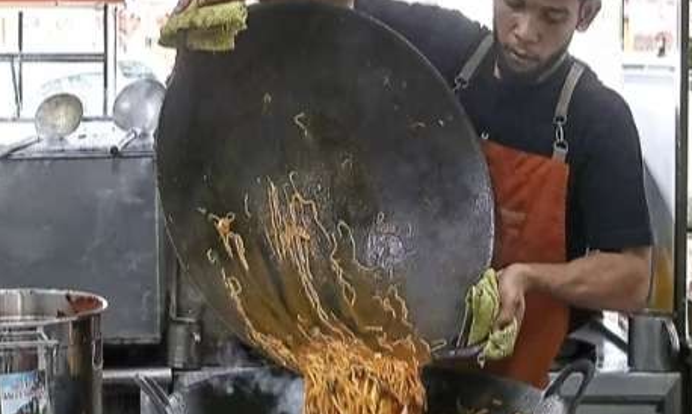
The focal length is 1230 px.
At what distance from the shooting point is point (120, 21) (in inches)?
144

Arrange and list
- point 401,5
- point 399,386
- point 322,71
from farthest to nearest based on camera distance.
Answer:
point 401,5 > point 322,71 > point 399,386

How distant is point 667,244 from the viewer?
3052 mm

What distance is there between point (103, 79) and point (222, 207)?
1832 millimetres

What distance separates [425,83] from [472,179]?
7.6 inches

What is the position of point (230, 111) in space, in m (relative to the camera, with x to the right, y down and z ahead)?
(-0.20, -0.16, 2.09)

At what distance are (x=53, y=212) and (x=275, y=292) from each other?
1.00 m

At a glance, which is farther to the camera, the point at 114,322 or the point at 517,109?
the point at 114,322

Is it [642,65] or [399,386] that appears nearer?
[399,386]

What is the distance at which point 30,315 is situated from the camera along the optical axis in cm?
185

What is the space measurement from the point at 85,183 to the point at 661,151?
1427 mm

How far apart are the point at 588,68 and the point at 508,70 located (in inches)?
8.1

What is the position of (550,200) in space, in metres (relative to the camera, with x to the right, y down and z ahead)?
(0.42, -0.01, 2.51)

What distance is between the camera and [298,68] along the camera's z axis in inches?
84.6

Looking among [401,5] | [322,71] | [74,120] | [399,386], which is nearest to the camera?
[399,386]

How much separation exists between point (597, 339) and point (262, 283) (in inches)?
54.1

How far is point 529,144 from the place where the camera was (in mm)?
2500

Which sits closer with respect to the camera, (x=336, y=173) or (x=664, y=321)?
(x=336, y=173)

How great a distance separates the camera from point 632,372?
120 inches

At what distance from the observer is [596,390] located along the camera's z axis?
9.95 ft

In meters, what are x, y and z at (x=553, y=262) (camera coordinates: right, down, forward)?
(0.43, 0.11, 2.52)

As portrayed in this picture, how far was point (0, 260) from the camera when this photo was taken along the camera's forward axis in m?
2.93

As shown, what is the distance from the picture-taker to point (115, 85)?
374 cm
